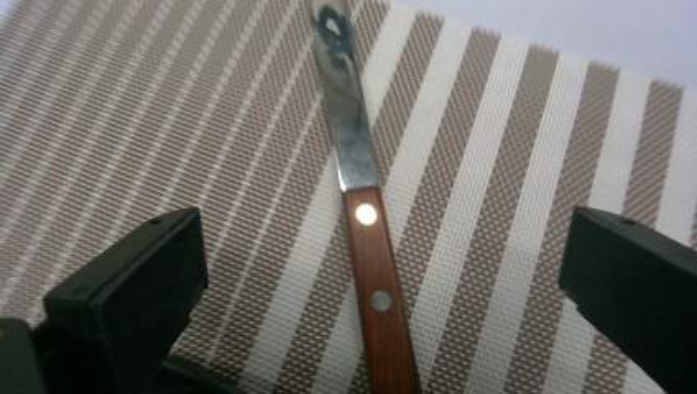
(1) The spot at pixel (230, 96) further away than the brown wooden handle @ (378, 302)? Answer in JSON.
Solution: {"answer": true}
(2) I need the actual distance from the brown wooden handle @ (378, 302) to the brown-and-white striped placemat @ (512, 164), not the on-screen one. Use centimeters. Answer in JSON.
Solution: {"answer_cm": 6.7}
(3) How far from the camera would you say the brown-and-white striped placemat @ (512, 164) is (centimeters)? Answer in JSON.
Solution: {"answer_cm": 12.5}
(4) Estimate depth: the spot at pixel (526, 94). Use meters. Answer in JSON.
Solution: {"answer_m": 0.131}
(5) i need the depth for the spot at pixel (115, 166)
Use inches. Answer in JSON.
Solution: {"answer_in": 5.1}
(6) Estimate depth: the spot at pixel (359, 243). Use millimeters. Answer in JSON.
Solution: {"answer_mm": 111}
